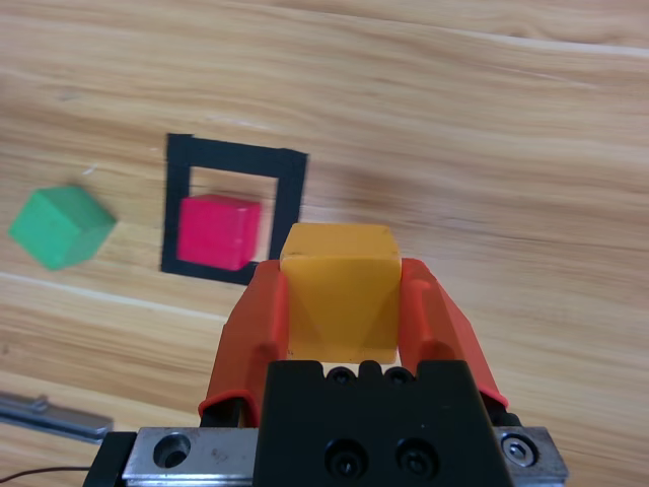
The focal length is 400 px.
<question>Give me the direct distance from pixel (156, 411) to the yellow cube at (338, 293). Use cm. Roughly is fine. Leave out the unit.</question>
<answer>27</answer>
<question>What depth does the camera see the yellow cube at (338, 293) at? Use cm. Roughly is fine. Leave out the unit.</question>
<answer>14</answer>
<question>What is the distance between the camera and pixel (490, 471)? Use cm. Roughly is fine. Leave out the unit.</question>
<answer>6</answer>
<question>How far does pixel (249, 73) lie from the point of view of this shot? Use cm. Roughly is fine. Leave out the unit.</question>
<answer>26</answer>
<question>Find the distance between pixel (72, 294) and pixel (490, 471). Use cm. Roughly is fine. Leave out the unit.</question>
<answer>34</answer>
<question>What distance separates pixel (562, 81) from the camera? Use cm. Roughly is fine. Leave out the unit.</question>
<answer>24</answer>
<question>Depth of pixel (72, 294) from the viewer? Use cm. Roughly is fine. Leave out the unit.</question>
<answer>32</answer>
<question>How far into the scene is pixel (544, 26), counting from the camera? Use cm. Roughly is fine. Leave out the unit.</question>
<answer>23</answer>
